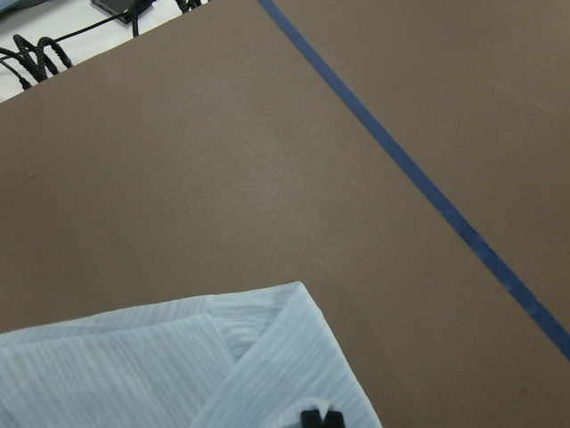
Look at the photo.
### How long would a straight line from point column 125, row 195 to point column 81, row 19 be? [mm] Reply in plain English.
distance from point column 125, row 195 to point column 81, row 19 is roughly 343 mm

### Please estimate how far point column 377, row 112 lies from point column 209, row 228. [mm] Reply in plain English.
In the real scene, point column 377, row 112 and point column 209, row 228 are separated by 140 mm, point to point.

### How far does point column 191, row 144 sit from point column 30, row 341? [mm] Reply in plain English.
As the crow flies, point column 30, row 341 to point column 191, row 144 is 155 mm.

